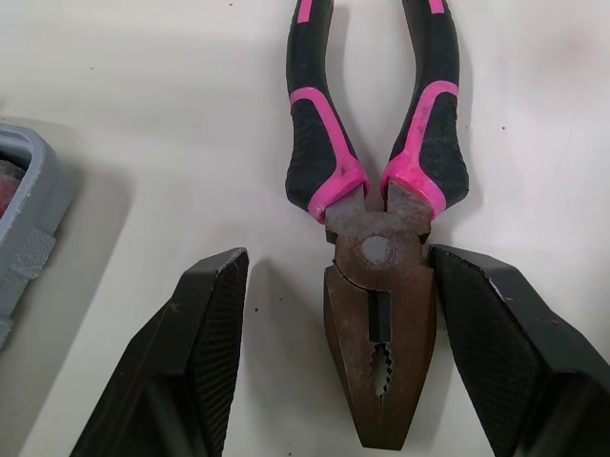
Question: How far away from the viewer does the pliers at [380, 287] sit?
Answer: ~3.5 in

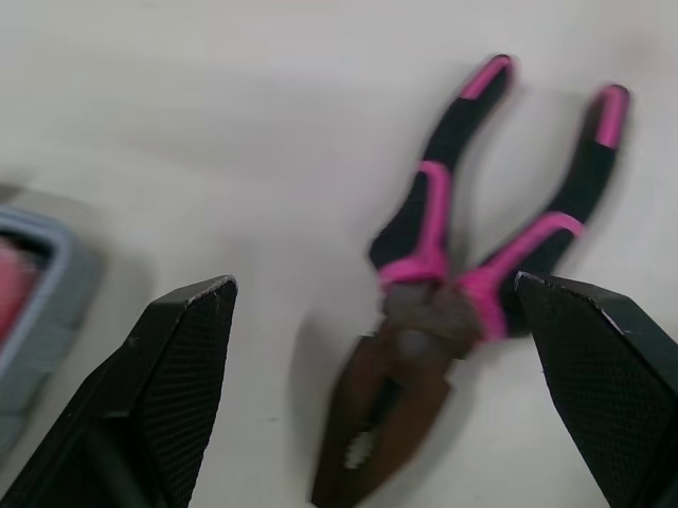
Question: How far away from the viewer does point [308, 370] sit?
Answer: ~4.5 in

